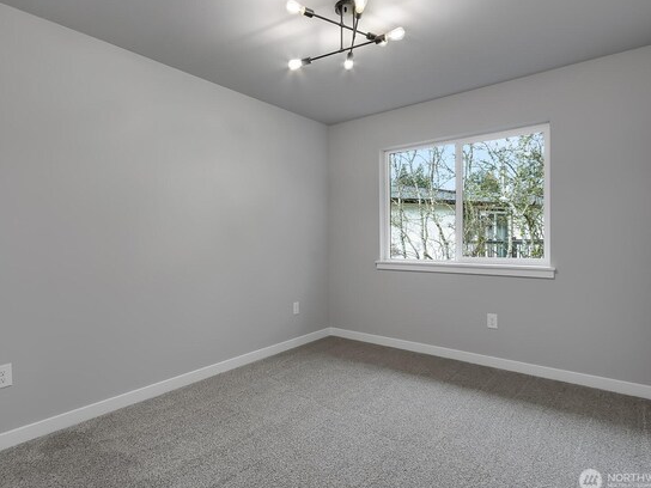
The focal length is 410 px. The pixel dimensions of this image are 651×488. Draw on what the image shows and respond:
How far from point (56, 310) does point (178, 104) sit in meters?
1.63

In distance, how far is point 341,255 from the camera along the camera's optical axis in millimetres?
4350

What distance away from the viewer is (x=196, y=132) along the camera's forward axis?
307 cm

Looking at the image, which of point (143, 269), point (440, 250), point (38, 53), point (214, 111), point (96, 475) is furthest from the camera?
point (440, 250)

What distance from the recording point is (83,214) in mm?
2390

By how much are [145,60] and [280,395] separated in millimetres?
2487

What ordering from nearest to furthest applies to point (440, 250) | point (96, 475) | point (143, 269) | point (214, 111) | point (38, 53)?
1. point (96, 475)
2. point (38, 53)
3. point (143, 269)
4. point (214, 111)
5. point (440, 250)

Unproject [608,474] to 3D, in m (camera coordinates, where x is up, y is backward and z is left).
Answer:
(-1.06, -1.94, -1.30)

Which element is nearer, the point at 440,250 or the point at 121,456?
the point at 121,456

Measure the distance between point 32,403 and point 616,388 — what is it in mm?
3674

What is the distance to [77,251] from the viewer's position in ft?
7.75

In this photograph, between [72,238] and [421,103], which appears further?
[421,103]

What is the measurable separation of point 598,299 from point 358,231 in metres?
2.10

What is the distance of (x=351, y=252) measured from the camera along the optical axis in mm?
4272

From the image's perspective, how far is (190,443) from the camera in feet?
7.06

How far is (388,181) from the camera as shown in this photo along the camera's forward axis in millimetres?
4146

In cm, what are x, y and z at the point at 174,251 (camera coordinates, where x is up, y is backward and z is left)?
(-6, -292, 111)

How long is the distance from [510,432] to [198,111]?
9.79ft

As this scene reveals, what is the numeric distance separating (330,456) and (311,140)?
3060mm

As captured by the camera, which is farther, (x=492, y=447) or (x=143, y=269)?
(x=143, y=269)

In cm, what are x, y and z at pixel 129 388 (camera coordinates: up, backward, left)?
(-96, -265, 131)

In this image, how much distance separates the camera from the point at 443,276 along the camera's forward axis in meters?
3.67

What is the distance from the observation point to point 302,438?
2.23 meters
